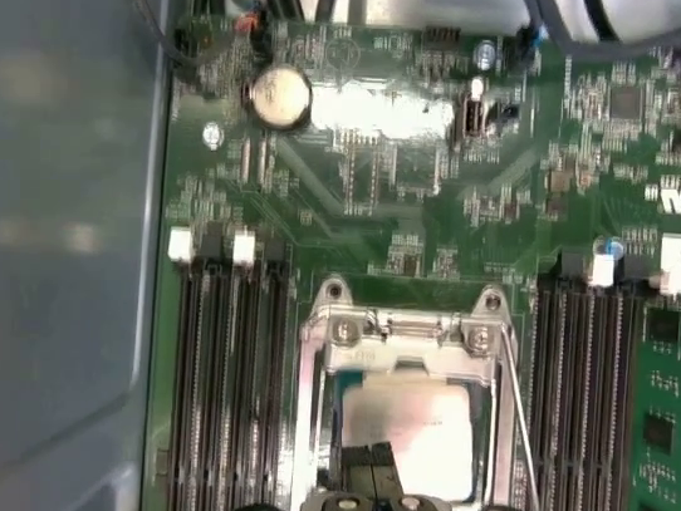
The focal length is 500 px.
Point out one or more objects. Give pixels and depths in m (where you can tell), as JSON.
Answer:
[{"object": "green motherboard", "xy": [380, 199], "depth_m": 0.177}, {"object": "thin wire locking lever", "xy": [514, 398]}, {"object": "cpu cover", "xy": [392, 337], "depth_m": 0.170}]

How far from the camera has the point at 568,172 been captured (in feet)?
0.580

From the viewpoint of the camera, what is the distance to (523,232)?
0.177 metres

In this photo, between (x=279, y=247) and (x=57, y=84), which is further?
(x=279, y=247)

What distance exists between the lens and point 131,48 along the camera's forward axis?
15.0 cm

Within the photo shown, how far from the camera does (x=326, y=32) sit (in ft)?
0.588

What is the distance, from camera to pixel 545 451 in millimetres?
171

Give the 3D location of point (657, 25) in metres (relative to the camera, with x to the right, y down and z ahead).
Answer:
(0.123, -0.089, 0.193)

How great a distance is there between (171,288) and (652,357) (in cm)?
16.3

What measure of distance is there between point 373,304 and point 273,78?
0.281ft

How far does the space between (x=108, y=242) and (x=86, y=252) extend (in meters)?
0.013

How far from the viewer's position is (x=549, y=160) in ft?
0.583

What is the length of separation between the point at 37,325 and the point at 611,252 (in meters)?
0.169

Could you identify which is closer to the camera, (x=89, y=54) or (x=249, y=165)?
(x=89, y=54)

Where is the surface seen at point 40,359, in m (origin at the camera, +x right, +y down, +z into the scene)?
(-0.069, 0.024, 0.113)

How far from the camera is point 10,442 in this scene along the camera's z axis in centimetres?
10.3

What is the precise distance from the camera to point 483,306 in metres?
0.174

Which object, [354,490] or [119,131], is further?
[119,131]
